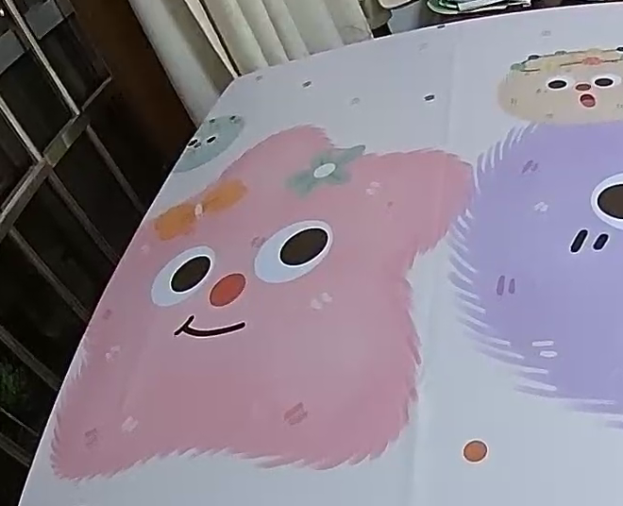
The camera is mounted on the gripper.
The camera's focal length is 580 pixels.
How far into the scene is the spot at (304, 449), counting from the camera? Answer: Measured from the camera, the spot at (304, 449) is 32.4 centimeters away.
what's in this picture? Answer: a table covering printed with cute cartoon creatures, with a pale curtain and a dark barred frame behind it.
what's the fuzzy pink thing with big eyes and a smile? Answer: a printed cartoon star character
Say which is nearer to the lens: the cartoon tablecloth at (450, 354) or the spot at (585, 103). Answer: Between the cartoon tablecloth at (450, 354) and the spot at (585, 103), the one closer to the camera is the cartoon tablecloth at (450, 354).
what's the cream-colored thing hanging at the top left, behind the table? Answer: it looks like a curtain.
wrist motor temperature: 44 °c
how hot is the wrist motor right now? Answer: 44 °c
